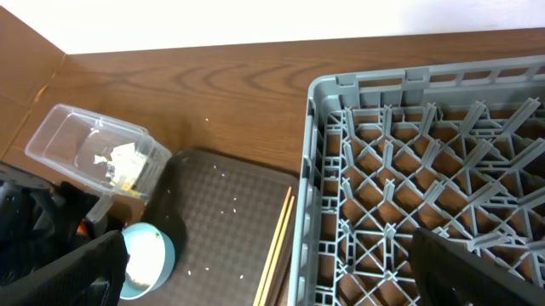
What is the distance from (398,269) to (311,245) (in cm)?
11.9

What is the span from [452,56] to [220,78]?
1.503ft

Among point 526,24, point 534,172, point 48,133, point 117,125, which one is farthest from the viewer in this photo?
point 48,133

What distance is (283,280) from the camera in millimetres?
412

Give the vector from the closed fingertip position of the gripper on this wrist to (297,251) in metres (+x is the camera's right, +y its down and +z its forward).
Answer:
(0.034, 0.085, 0.237)

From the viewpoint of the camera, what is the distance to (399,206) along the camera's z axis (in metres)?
0.398

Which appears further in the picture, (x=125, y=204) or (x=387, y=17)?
(x=125, y=204)

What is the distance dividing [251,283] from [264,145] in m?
0.237

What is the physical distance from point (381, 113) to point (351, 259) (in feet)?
0.773

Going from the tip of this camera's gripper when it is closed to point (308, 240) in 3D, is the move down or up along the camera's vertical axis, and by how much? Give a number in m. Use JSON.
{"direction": "down", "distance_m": 0.085}

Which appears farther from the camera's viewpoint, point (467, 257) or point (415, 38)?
point (415, 38)

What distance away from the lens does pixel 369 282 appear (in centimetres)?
37.2

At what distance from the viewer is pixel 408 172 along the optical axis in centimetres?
41.2

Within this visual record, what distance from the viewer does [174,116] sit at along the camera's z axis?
0.633 metres

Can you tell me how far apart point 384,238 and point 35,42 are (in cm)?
109.7

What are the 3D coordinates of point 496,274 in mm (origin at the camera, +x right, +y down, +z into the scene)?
(51, 28, 62)

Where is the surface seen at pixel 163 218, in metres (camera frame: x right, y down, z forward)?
(-0.203, 0.128, 0.528)

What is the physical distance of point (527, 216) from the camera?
1.107ft

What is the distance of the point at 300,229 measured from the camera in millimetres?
340

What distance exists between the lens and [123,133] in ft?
2.056

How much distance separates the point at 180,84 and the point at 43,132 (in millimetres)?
323

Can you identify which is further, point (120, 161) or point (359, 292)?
point (120, 161)

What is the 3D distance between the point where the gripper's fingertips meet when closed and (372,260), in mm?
338

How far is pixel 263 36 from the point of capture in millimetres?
620

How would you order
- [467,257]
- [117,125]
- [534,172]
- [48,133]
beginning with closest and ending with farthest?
[467,257], [534,172], [117,125], [48,133]

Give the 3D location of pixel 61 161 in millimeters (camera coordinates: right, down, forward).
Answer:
(-508, 26, 668)

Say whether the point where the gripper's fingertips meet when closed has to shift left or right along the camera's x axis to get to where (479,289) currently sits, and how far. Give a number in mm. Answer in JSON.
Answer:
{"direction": "right", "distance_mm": 49}
